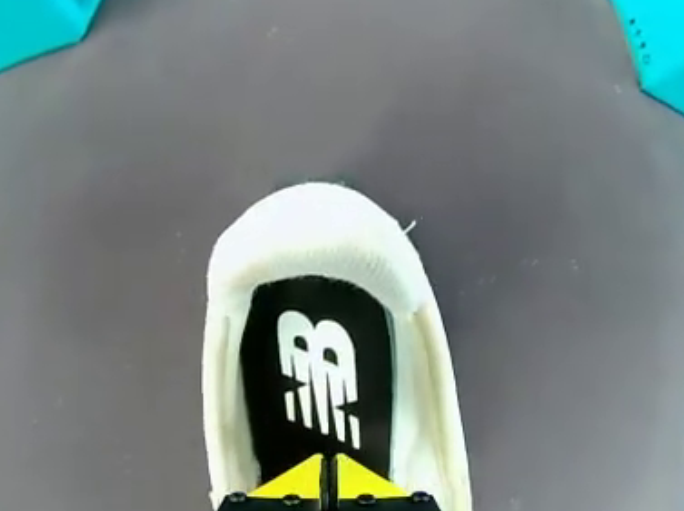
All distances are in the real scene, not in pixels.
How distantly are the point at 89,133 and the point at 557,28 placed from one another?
1.051 ft

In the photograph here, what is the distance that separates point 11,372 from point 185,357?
136 mm

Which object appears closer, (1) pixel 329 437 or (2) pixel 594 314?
(1) pixel 329 437

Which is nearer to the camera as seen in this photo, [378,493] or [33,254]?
[378,493]

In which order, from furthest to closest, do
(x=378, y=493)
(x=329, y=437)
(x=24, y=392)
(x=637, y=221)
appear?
1. (x=637, y=221)
2. (x=24, y=392)
3. (x=329, y=437)
4. (x=378, y=493)

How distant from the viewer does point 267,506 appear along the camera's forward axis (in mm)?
75

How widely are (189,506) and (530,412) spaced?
0.205 meters

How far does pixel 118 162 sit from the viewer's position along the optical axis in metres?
0.187

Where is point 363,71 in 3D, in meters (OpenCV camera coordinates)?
(0.013, -0.105, 0.198)

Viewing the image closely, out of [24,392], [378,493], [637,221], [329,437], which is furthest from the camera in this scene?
[637,221]

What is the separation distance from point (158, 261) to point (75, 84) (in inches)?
5.75

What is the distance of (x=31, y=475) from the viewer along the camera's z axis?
0.539 ft

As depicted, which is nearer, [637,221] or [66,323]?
[66,323]

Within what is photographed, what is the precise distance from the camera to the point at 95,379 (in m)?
0.175

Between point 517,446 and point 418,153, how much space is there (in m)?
0.174

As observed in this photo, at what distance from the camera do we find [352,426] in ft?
0.440

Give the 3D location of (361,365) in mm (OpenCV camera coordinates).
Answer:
(7, 39, 132)

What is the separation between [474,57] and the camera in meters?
0.203

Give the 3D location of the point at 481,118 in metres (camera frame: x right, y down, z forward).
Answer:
(0.079, -0.080, 0.199)

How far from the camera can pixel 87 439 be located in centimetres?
17.1

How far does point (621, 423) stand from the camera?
0.189 metres

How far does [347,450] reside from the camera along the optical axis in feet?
0.440
